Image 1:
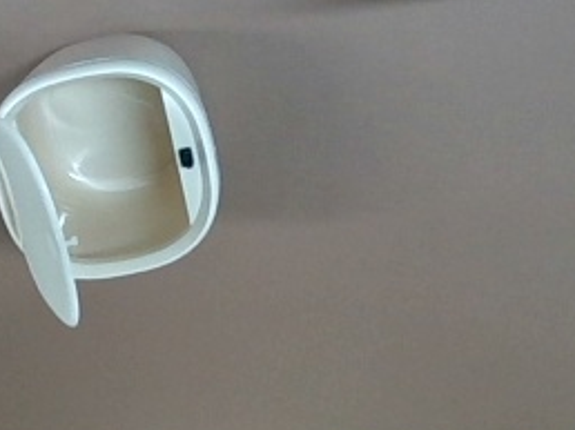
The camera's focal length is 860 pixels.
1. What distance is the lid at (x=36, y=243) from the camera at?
I'd say 0.504 metres.
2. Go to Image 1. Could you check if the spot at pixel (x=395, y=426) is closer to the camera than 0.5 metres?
No.
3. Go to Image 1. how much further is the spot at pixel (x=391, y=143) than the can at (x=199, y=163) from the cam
My estimate is 0.163 metres.
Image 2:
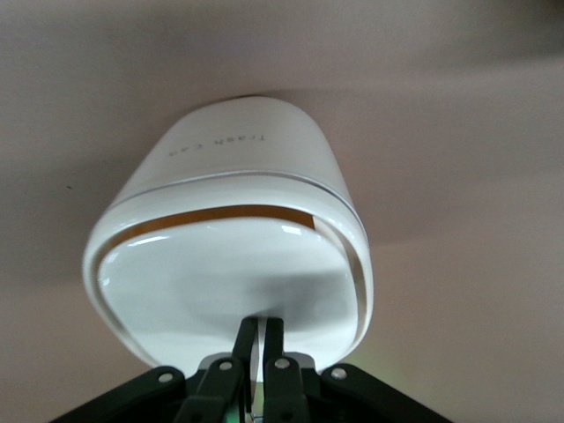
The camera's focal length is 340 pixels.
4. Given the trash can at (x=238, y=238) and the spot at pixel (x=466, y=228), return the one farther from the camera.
The spot at pixel (x=466, y=228) is farther.
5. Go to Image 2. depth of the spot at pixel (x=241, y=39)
Roughly 0.219 metres.
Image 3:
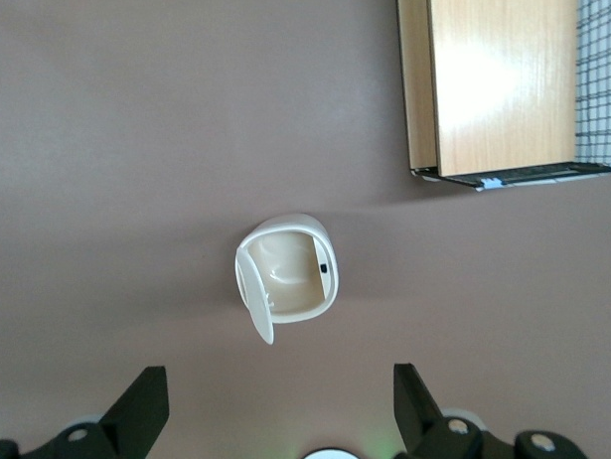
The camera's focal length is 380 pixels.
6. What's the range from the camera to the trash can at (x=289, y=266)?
Its depth is about 0.549 metres.
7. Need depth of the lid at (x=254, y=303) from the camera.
0.505 metres or so.
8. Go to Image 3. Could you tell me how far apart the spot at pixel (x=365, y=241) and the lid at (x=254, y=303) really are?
About 0.224 metres apart.
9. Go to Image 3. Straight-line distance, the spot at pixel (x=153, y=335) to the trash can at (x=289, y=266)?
My estimate is 0.311 metres.
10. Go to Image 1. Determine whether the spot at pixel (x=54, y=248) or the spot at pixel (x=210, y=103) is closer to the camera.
That's the spot at pixel (x=54, y=248).
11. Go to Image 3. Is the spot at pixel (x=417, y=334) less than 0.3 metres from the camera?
No.
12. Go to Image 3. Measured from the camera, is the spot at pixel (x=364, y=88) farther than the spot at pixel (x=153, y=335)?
No.
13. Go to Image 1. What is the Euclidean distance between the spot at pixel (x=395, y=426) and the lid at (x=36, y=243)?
Somewhere around 0.382 metres.
